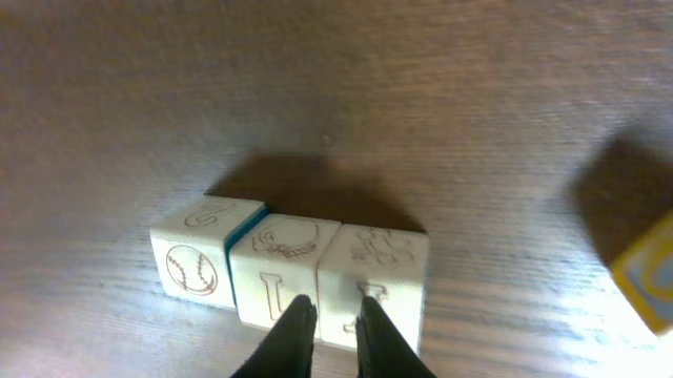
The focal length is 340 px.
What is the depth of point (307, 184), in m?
0.127
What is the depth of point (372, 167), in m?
0.116
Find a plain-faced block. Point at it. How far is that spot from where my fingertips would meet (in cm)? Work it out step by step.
Where the fingertips would meet: at (332, 313), depth ≈ 9.5 cm
Plain-faced block: at (279, 251), depth ≈ 10.7 cm
Ahead = object depth - fingertip depth = 10.7 - 9.5 = 1.2 cm
Right of the fingertips ≈ -1.7 cm
Down from the fingertips ≈ -1.5 cm
Total distance = sqrt(ahead^2 + right^2 + down^2) = sqrt(1.2^2 + (-1.7)^2 + (-1.5)^2) = 2.6 cm
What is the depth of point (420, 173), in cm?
11.2
